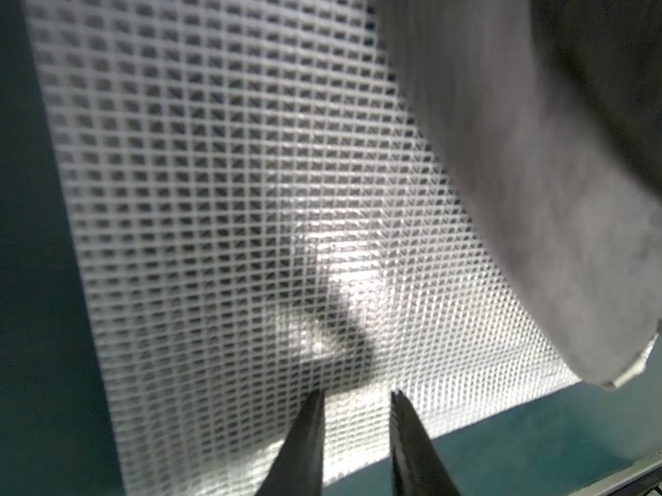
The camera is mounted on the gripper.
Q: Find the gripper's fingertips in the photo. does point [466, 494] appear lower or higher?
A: lower
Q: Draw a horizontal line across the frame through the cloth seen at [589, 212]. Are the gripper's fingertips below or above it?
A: below
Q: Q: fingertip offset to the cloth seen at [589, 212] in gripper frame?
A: 6.6 cm to the right, 5.5 cm up, 2.0 cm forward
